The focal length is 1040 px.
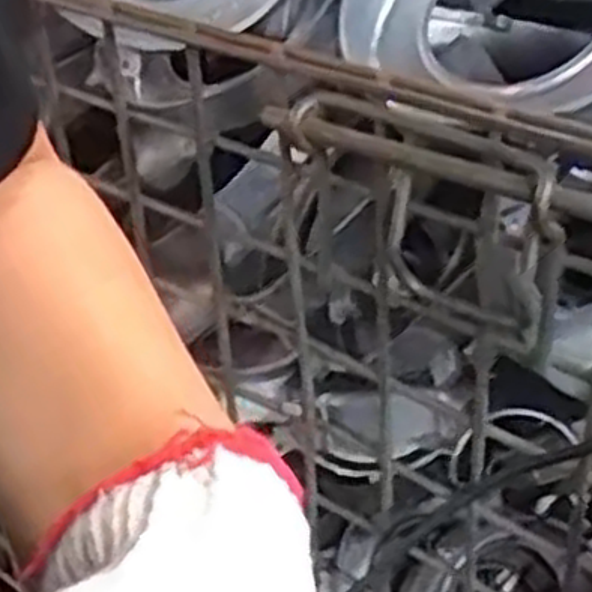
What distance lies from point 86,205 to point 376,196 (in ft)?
0.458

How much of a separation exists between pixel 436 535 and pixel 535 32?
0.257m

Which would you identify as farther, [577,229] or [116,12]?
[116,12]

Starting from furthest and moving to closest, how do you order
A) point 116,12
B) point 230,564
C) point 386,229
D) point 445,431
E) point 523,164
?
point 445,431, point 116,12, point 386,229, point 523,164, point 230,564

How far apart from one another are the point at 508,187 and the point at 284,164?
0.396ft

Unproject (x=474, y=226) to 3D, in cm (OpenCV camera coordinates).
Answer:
(7.2, -2.8, 41.8)

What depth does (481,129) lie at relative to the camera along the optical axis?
0.376 meters

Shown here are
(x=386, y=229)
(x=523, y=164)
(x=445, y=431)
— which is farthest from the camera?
(x=445, y=431)

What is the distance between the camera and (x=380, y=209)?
1.403 ft

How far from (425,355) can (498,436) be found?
0.071m

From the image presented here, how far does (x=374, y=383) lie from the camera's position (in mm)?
497

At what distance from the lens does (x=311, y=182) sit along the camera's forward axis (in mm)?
453

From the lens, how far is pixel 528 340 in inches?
16.60

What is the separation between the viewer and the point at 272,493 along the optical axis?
23.3 cm

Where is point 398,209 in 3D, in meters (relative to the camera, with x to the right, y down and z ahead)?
(0.042, -0.035, 0.418)

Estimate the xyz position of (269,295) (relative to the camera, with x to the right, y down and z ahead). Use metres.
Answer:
(-0.013, -0.001, 0.525)

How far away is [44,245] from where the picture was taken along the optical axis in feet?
1.028

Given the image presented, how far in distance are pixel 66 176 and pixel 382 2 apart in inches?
7.59

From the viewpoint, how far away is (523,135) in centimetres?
36.5

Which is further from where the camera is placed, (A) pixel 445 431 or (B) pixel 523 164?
(A) pixel 445 431

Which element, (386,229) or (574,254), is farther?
(386,229)

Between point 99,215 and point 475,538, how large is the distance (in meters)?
0.261

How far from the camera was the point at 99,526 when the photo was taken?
0.228 m
